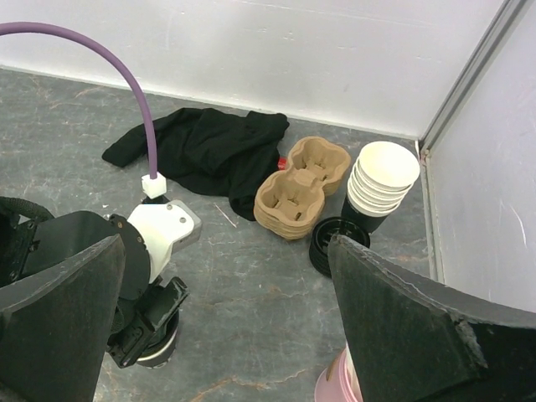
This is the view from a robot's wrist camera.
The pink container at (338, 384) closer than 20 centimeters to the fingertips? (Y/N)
N

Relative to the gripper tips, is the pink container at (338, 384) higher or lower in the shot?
lower

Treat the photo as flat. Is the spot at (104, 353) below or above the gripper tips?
below

